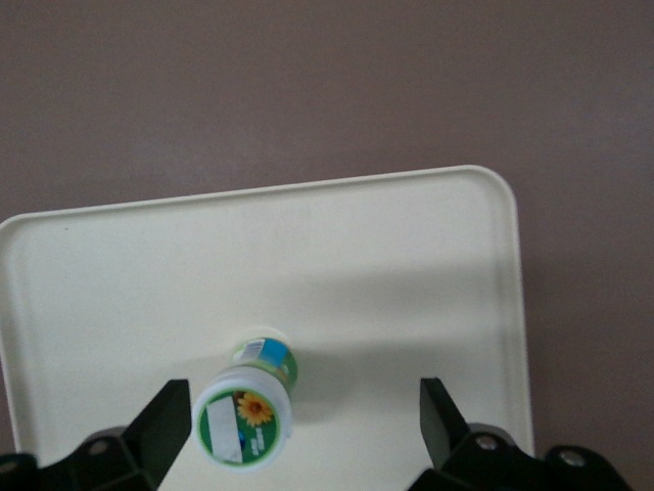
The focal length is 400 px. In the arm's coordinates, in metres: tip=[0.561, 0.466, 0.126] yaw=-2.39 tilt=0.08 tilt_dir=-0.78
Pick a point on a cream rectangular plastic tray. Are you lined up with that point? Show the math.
Cream rectangular plastic tray: pixel (387, 266)
Spot straight below the gripper: (320, 308)
Gap right in the picture ≈ 0.051 m
Gap up in the picture ≈ 0.031 m
Picture right, in the arm's axes = (cos(yaw), sin(yaw)) = (cos(-2.39), sin(-2.39)) = (-0.731, -0.683)
Picture up, in the arm's axes = (-sin(yaw), cos(yaw)) = (0.683, -0.731)
Move = gap right · picture right + gap up · picture up = 0.051 · (-0.731, -0.683) + 0.031 · (0.683, -0.731) = (-0.016, -0.057) m
Target = tip + move = (0.561, 0.466) + (-0.016, -0.057) = (0.545, 0.409) m
Distance to move = √((-0.016)² + (-0.057)²) = 0.059 m
Lined up (within 0.02 m)? 0.059 ≥ 0.02, so no
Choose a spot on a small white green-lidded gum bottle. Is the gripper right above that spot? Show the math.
Small white green-lidded gum bottle: pixel (248, 409)
Spot straight below the gripper: (320, 308)
Gap right in the picture ≈ -0.036 m
Gap up in the picture ≈ -0.037 m
Picture right, in the arm's axes = (cos(yaw), sin(yaw)) = (cos(-2.39), sin(-2.39)) = (-0.731, -0.683)
Picture up, in the arm's axes = (-sin(yaw), cos(yaw)) = (0.683, -0.731)
Move = gap right · picture right + gap up · picture up = -0.036 · (-0.731, -0.683) + (-0.037) · (0.683, -0.731) = (0.001, 0.052) m
Target = tip + move = (0.561, 0.466) + (0.001, 0.052) = (0.562, 0.518) m
Distance to move = √(0.001² + 0.052²) = 0.052 m
Lined up (within 0.02 m)? 0.052 ≥ 0.02, so no
